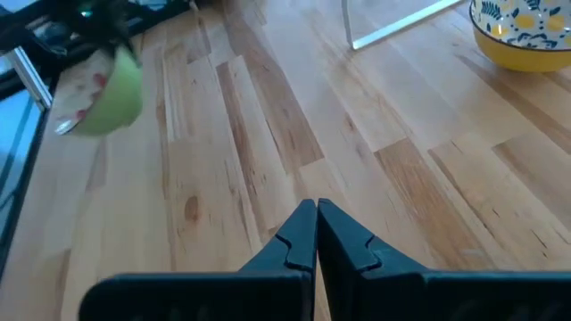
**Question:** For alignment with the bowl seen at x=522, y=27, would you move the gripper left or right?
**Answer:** Right.

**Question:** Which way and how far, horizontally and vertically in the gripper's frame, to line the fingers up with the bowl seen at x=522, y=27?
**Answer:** 22.6 cm right, 8.1 cm up.

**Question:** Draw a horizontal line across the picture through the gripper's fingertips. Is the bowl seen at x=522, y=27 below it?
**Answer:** No.

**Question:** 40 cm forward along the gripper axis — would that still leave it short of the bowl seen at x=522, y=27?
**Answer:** No.

